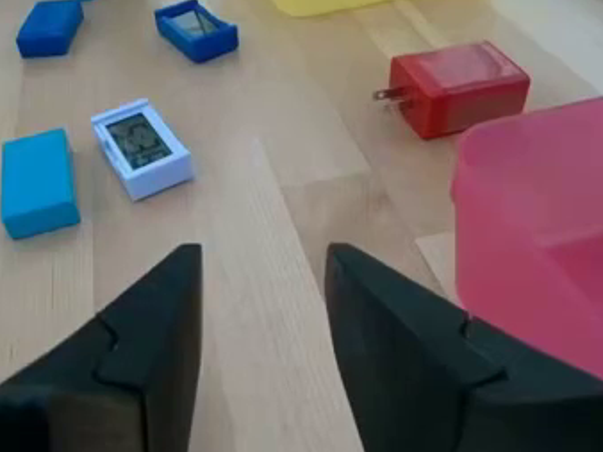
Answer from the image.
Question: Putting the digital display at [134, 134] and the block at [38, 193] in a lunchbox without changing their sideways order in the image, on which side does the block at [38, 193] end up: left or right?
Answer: Left.

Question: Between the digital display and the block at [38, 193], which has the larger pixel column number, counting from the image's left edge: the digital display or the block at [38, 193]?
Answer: The digital display.

